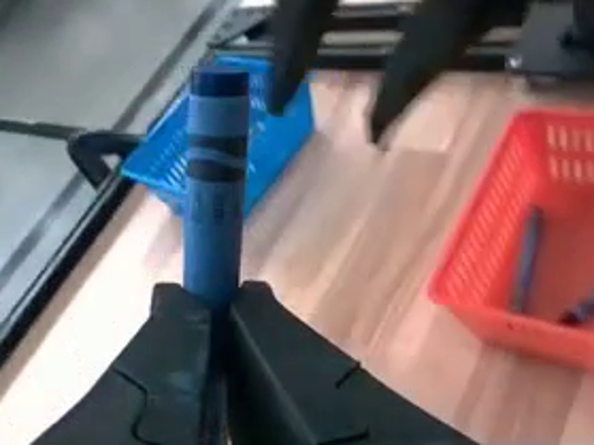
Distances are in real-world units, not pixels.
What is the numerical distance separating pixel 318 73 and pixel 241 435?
0.61m

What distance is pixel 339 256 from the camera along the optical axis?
519 millimetres

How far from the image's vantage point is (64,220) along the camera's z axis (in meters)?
2.17

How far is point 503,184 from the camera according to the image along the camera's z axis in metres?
0.46

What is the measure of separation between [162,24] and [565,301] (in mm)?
2579

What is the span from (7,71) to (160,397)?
11.124 ft

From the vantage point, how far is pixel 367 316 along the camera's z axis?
47.9 cm

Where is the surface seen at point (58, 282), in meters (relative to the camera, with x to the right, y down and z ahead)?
(-0.217, 0.055, 0.605)

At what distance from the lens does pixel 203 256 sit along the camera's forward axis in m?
0.10

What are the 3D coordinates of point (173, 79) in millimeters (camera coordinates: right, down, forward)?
(-448, -520, 2469)

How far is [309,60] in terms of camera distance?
20.2 centimetres

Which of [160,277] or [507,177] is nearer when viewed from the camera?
[507,177]

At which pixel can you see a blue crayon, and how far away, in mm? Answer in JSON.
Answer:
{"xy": [216, 162], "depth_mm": 94}

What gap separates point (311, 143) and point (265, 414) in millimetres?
543

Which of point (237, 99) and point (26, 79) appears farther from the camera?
point (26, 79)

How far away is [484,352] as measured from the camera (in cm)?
43.7

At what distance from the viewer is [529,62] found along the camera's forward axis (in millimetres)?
545

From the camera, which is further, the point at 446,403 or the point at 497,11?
the point at 446,403

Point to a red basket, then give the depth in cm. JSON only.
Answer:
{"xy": [584, 239], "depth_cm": 46.2}
